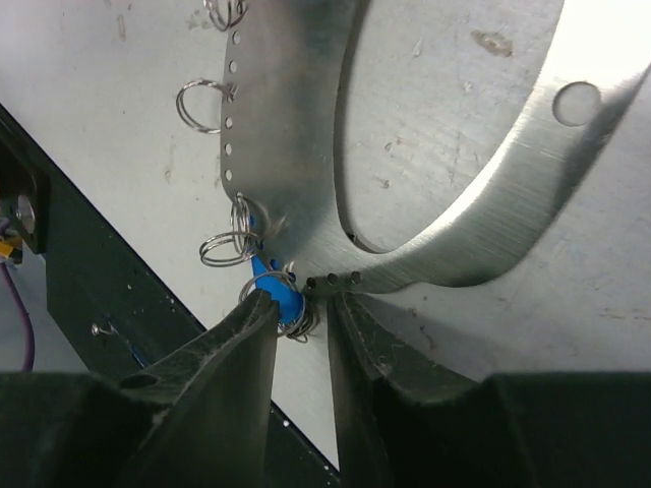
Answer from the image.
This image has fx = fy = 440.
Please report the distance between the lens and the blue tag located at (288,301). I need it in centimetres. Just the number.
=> 16.1
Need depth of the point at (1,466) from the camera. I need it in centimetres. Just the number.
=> 2.9
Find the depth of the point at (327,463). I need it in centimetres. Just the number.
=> 17.9
